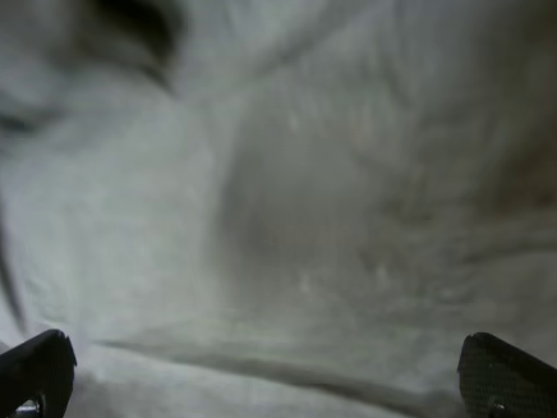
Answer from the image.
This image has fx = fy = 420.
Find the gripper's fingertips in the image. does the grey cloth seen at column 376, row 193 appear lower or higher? higher
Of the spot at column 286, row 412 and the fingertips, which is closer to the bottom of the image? the spot at column 286, row 412
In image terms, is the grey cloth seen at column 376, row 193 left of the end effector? no
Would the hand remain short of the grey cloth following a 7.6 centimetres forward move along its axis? no
